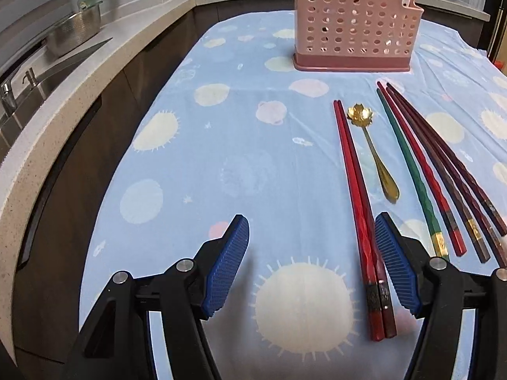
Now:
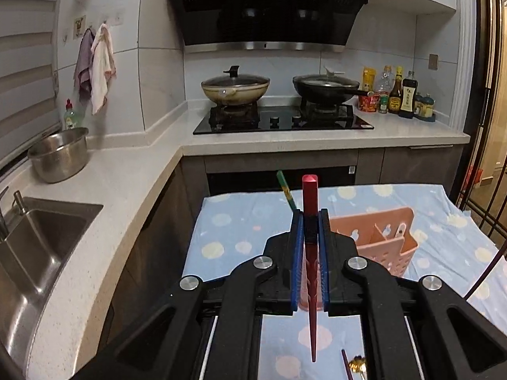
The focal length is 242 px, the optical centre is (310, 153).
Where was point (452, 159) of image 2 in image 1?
[471, 32]
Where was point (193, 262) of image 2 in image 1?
[194, 52]
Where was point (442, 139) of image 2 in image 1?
[461, 7]
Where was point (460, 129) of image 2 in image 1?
[480, 8]
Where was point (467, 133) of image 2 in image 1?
[486, 12]
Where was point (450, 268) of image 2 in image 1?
[467, 75]
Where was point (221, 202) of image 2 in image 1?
[228, 21]
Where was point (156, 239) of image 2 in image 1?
[163, 67]
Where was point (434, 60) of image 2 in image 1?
out of view
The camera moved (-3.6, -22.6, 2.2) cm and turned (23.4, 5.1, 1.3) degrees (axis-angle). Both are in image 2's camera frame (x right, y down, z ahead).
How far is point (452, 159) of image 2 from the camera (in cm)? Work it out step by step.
In image 1: (471, 32)
Lens distortion: too large to triangulate
Estimated depth ≈ 110.4 cm
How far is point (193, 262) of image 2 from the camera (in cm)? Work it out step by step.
In image 1: (194, 52)
Lens distortion: too large to triangulate
Estimated depth ≈ 38.5 cm
